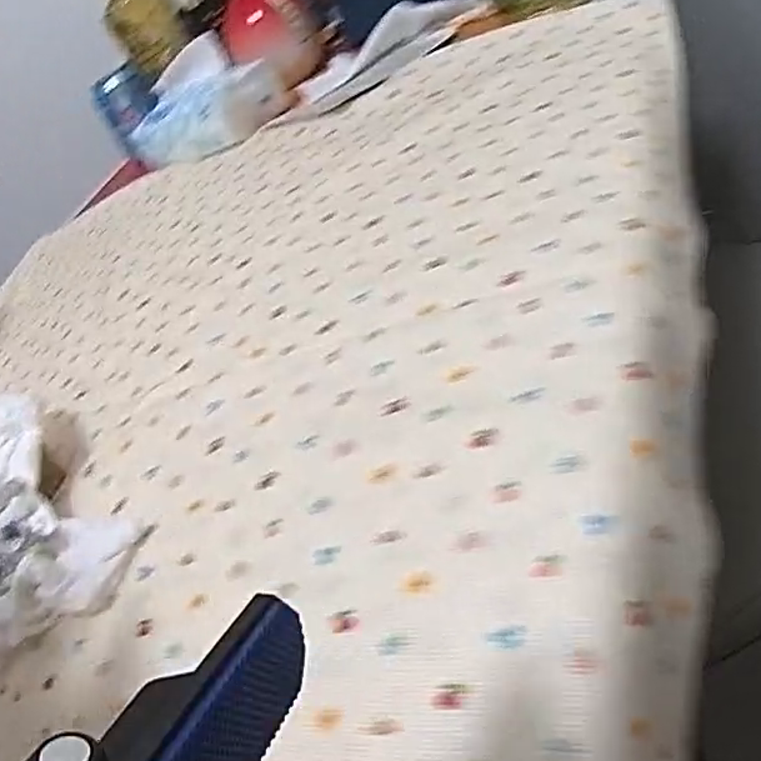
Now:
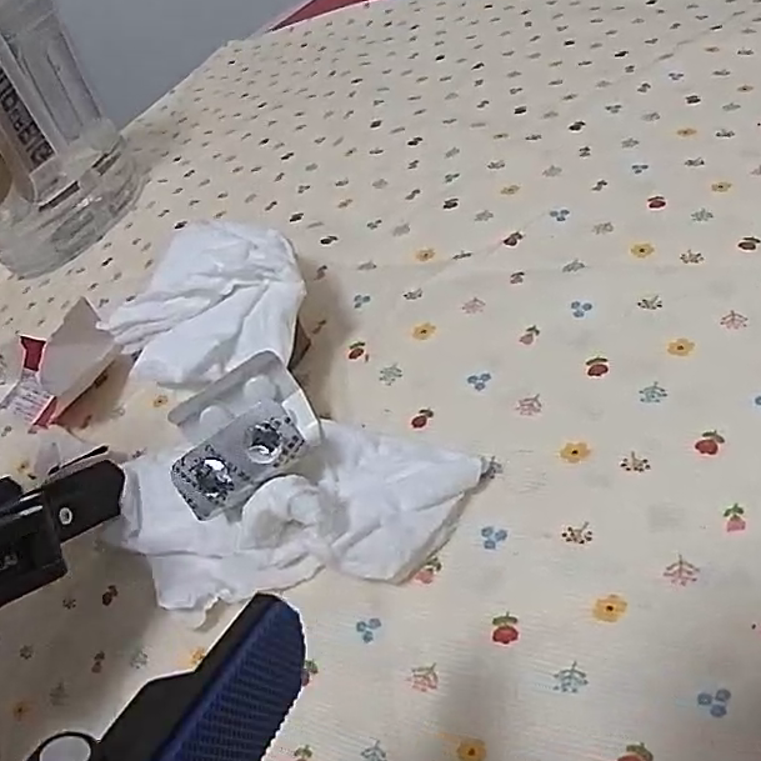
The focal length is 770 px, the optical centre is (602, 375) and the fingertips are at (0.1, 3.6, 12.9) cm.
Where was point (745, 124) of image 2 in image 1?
[357, 227]
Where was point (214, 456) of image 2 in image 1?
out of view
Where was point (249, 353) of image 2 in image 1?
[7, 481]
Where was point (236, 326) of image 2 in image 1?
[3, 466]
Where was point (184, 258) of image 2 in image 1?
out of view
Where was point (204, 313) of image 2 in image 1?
out of view
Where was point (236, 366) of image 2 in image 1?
[0, 492]
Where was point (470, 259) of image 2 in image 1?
[159, 387]
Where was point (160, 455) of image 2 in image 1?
out of view
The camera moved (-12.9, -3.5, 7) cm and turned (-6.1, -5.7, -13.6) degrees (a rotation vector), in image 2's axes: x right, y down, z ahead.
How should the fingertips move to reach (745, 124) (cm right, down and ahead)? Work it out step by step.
Match in image 1: (357, 227)
Lens distortion: too large to triangulate
Depth by eye ≈ 32.1 cm
Right of the camera ≈ 6.3 cm
Down from the camera ≈ -11.0 cm
Offset = (right, down, depth) - fingertips = (6.3, -11.0, 32.1) - (0.1, 3.6, 12.9) = (6.2, -14.6, 19.2) cm
Would the fingertips close on that exact spot? no
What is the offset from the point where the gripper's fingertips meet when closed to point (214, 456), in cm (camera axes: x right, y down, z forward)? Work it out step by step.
Match in image 1: out of view, so can't triangulate
Depth by eye ≈ 19.5 cm
Right of the camera ≈ -10.9 cm
Down from the camera ≈ 2.3 cm
Offset = (right, down, depth) - fingertips = (-10.9, 2.3, 19.5) - (0.1, 3.6, 12.9) = (-11.0, -1.3, 6.6) cm
Would the fingertips close on that exact spot? no
